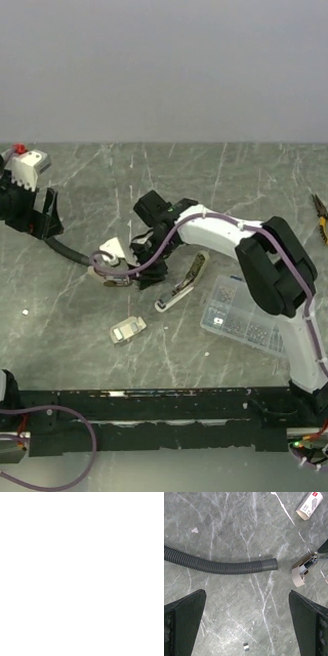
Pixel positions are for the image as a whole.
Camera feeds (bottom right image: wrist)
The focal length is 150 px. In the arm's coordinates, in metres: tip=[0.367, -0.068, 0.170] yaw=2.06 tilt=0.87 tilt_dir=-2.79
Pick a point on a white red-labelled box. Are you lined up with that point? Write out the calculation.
White red-labelled box: at (310, 503)
Where the gripper would land if lowered vertically: (237, 580)
Offset right in the image ≈ 0.146 m
Offset up in the image ≈ 0.159 m
Image right, in the arm's axes = (cos(yaw), sin(yaw)) = (cos(2.06), sin(2.06)) = (-0.470, 0.883)
Image up, in the arm's axes = (-sin(yaw), cos(yaw)) = (-0.883, -0.470)
Move = offset right * image right + offset up * image up = 0.146 * (-0.470, 0.883) + 0.159 * (-0.883, -0.470) = (-0.209, 0.054) m
New position = tip + move = (0.367, -0.068) + (-0.209, 0.054) = (0.158, -0.014) m
Length of the move = sqrt((-0.209)^2 + 0.054^2) = 0.216 m
Lined up (within 0.02 m)? 0.216 >= 0.02, so no
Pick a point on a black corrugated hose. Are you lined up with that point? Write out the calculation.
Black corrugated hose: at (193, 560)
Where the gripper would land if lowered vertically: (237, 580)
Offset right in the image ≈ -0.080 m
Offset up in the image ≈ 0.038 m
Image right, in the arm's axes = (cos(yaw), sin(yaw)) = (cos(2.06), sin(2.06)) = (-0.470, 0.883)
Image up, in the arm's axes = (-sin(yaw), cos(yaw)) = (-0.883, -0.470)
Move = offset right * image right + offset up * image up = -0.080 * (-0.470, 0.883) + 0.038 * (-0.883, -0.470) = (0.004, -0.089) m
New position = tip + move = (0.367, -0.068) + (0.004, -0.089) = (0.371, -0.157) m
Length of the move = sqrt(0.004^2 + (-0.089)^2) = 0.089 m
Lined up (within 0.02 m)? 0.089 >= 0.02, so no
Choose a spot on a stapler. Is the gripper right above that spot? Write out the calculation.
Stapler: at (303, 568)
Where the gripper would land if lowered vertically: (237, 580)
Offset right in the image ≈ 0.137 m
Offset up in the image ≈ 0.028 m
Image right, in the arm's axes = (cos(yaw), sin(yaw)) = (cos(2.06), sin(2.06)) = (-0.470, 0.883)
Image up, in the arm's axes = (-sin(yaw), cos(yaw)) = (-0.883, -0.470)
Move = offset right * image right + offset up * image up = 0.137 * (-0.470, 0.883) + 0.028 * (-0.883, -0.470) = (-0.089, 0.108) m
New position = tip + move = (0.367, -0.068) + (-0.089, 0.108) = (0.278, 0.040) m
Length of the move = sqrt((-0.089)^2 + 0.108^2) = 0.140 m
Lined up (within 0.02 m)? 0.140 >= 0.02, so no
